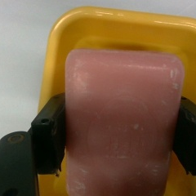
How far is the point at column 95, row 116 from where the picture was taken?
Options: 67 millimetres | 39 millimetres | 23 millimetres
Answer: 67 millimetres
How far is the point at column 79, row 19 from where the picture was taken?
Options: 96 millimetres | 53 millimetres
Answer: 96 millimetres
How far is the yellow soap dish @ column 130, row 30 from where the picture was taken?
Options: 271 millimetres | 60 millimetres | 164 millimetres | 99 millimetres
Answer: 99 millimetres
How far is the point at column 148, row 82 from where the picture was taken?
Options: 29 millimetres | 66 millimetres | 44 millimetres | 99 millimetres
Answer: 66 millimetres
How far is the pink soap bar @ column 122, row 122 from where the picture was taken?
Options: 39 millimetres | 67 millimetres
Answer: 67 millimetres
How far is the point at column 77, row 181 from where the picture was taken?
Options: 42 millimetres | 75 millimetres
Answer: 75 millimetres
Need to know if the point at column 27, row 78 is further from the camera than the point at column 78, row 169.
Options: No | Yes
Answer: Yes
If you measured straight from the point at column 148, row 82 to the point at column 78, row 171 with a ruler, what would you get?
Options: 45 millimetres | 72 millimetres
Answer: 45 millimetres
